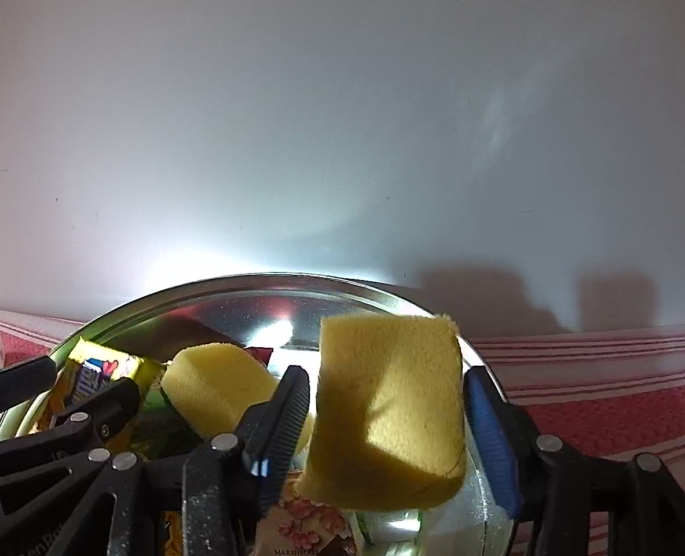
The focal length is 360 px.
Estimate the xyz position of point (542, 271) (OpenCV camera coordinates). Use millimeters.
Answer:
(164, -6, 261)

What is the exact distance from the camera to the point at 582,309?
0.273m

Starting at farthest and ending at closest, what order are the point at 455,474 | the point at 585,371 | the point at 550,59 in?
the point at 585,371, the point at 550,59, the point at 455,474

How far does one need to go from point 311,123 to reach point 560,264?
0.742 feet

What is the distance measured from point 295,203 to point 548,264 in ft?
0.684

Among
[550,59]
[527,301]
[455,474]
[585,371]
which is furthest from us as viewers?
[527,301]

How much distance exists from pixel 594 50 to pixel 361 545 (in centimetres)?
33.5

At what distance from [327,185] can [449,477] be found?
213 millimetres

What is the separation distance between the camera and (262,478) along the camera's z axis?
0.070m

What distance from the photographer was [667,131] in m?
0.184

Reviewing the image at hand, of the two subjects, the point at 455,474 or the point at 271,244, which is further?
the point at 271,244

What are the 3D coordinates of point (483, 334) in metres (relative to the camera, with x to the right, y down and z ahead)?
(0.123, 0.050, 0.296)

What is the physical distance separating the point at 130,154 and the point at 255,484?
0.305m

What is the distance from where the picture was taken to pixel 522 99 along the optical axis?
0.669ft

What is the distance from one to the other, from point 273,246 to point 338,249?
5.3 cm

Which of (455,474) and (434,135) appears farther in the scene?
(434,135)

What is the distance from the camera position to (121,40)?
0.714ft

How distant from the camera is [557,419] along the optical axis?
19.4 cm

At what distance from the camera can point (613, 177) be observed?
215mm

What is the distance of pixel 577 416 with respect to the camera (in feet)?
0.630

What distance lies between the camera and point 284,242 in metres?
0.282

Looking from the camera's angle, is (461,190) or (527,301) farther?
(527,301)

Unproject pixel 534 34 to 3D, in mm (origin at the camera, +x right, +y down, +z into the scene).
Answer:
(128, -172, 179)
